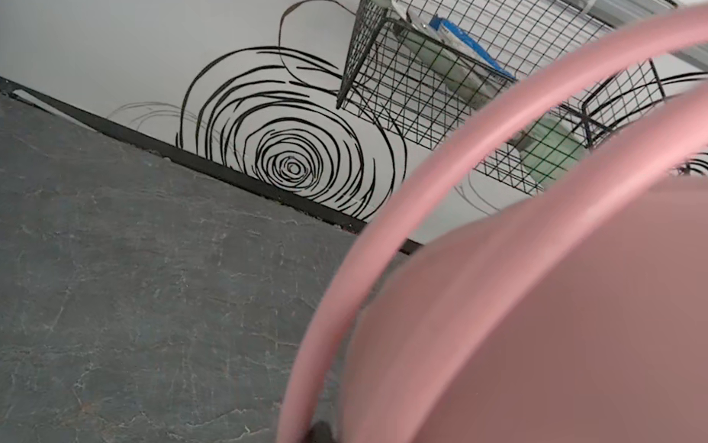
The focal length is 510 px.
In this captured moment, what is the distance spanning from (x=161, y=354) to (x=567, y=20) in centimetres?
50.9

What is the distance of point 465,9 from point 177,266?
1.341 feet

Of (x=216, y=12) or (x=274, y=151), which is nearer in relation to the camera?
(x=216, y=12)

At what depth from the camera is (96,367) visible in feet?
1.683

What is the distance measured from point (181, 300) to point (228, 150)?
21.5 cm

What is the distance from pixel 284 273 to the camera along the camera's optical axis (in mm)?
646

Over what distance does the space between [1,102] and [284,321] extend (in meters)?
0.423

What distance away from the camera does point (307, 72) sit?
0.605 m

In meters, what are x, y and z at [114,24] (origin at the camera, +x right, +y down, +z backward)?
(-0.288, -0.222, -0.585)

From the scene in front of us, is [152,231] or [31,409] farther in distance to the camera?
[152,231]

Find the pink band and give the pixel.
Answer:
(653,319)

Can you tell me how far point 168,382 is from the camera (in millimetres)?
532

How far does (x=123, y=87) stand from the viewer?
0.650 metres

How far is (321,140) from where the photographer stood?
2.223 ft

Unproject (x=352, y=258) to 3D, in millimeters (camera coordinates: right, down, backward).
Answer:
(0, 5, -81)

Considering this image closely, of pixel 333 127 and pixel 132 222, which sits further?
pixel 333 127

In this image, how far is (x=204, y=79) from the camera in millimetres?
628

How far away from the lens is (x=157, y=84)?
2.103ft
